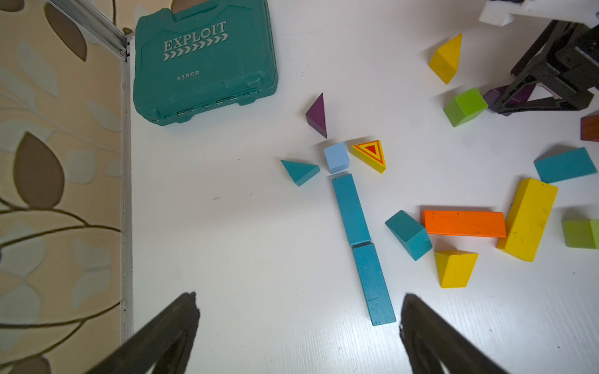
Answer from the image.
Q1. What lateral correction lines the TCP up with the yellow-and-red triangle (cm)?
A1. right: 10 centimetres

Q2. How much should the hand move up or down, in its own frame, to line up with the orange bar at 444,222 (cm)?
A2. down: 7 centimetres

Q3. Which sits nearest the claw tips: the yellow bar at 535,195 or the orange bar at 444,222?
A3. the orange bar

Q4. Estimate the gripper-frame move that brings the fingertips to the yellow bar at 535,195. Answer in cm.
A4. right: 28 centimetres, then down: 3 centimetres, then forward: 16 centimetres

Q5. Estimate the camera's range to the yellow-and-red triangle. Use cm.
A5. 28 centimetres

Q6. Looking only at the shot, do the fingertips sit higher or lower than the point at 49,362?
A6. higher

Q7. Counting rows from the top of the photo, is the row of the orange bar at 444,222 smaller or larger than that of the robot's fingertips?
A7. smaller

